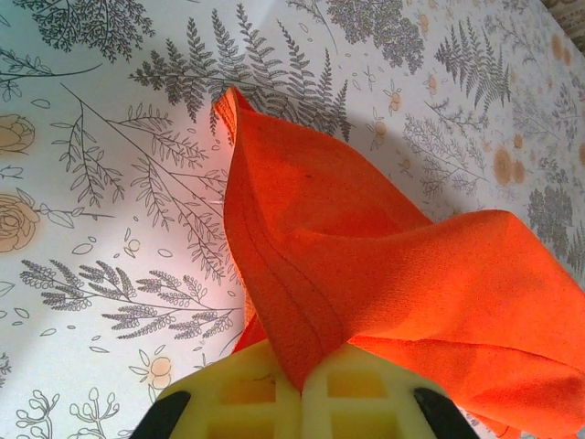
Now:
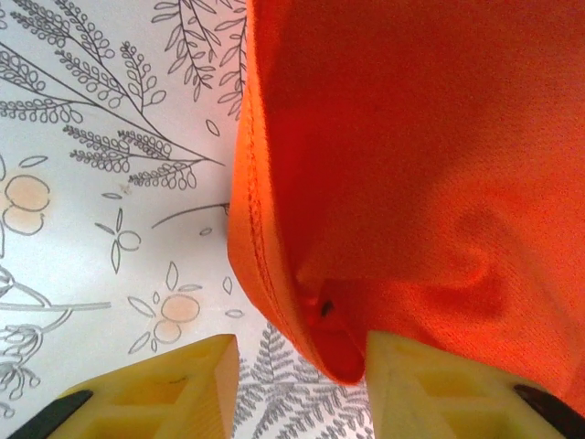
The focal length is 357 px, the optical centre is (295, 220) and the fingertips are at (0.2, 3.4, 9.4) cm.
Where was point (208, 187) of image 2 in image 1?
[238, 322]
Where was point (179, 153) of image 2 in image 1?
[220, 312]
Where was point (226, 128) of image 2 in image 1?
[237, 290]
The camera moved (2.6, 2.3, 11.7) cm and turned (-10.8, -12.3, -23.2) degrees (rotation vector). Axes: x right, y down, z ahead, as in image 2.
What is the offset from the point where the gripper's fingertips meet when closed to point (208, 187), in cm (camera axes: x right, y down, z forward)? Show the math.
Same point in image 1: (238, 322)
Lens distortion: small
With the camera's turn undone = (238, 322) rotated by (10.8, 12.3, 23.2) degrees = (293, 238)
Parallax in x = 293 − 208 = 85 px
Pixels from centre = 293 − 295 = -2 px
Depth = (focal length × move right − pixels from centre × move ahead) / parallax = (357 × 2.6 − (-2) × 11.7) / 85 = (928.2 − (-23.4)) / 85 = 951.6 / 85 = 11.2 cm
Right of the camera = (x − centre x) × depth / focal length = (208 − 295) × 11.2 / 357 = -2.7 cm
Down from the camera = (y − centre y) × depth / focal length = (187 − 220) × 11.2 / 357 = -1.0 cm
From the fingertips = (right, down, depth) − fingertips = (-2.7, -1.0, 11.2) − (0.2, 3.4, 9.4) = (-2.9, -4.4, 1.8) cm
Between the fingers? no
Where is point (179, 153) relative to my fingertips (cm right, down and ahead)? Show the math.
Same point in image 1: (220, 312)
Lens distortion: small
With the camera's turn undone = (220, 312) rotated by (10.8, 12.3, 23.2) degrees = (281, 223)
Parallax in x = 281 − 179 = 102 px
Pixels from centre = 281 − 295 = -14 px
Depth = (focal length × move right − pixels from centre × move ahead) / parallax = (357 × 2.6 − (-14) × 11.7) / 102 = (928.2 − (-163.8)) / 102 = 1092 / 102 = 10.7 cm
Right of the camera = (x − centre x) × depth / focal length = (179 − 295) × 10.7 / 357 = -3.5 cm
Down from the camera = (y − centre y) × depth / focal length = (153 − 220) × 10.7 / 357 = -2.0 cm
From the fingertips = (right, down, depth) − fingertips = (-3.5, -2.0, 10.7) − (0.2, 3.4, 9.4) = (-3.7, -5.4, 1.3) cm
Between the fingers? no
